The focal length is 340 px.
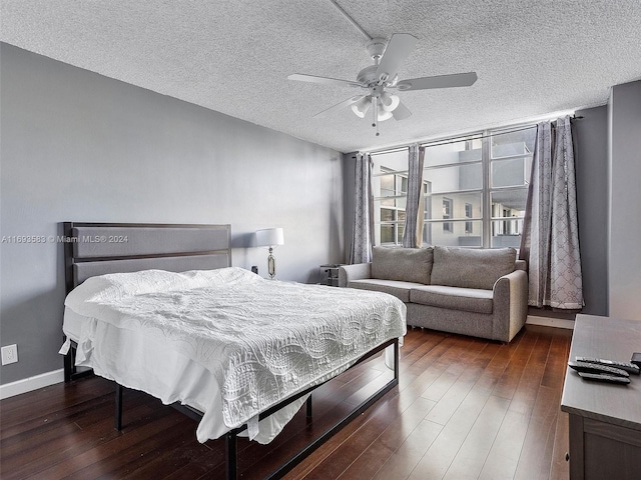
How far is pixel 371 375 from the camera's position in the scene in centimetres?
270

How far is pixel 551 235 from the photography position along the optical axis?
3.94 m

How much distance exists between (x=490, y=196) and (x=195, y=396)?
4.46m

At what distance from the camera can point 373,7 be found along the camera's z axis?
6.70 feet

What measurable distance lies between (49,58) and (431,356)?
13.3 feet

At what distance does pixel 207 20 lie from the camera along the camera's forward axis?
7.16ft

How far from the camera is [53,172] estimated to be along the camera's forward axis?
8.64 feet

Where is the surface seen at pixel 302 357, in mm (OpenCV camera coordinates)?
(-88, 594, 1703)

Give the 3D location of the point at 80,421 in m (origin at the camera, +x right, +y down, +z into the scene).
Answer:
(-1.48, 1.12, 2.08)

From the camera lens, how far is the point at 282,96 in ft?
11.2

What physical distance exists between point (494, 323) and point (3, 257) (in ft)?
13.9

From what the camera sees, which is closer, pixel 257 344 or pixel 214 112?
pixel 257 344

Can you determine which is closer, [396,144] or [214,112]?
[214,112]

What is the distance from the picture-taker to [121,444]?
6.04 ft

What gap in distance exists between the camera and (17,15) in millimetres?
2105

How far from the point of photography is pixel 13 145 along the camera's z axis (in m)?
2.44

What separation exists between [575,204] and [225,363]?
418 centimetres

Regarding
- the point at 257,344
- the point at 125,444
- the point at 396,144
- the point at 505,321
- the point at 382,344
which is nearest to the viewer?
the point at 257,344

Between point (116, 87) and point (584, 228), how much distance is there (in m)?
5.08

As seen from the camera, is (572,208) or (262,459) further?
(572,208)

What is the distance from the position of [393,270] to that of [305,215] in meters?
1.52

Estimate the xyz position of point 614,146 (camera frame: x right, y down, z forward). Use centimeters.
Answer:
(283, -90, 325)

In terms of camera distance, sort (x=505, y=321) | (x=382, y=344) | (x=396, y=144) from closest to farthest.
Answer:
(x=382, y=344)
(x=505, y=321)
(x=396, y=144)
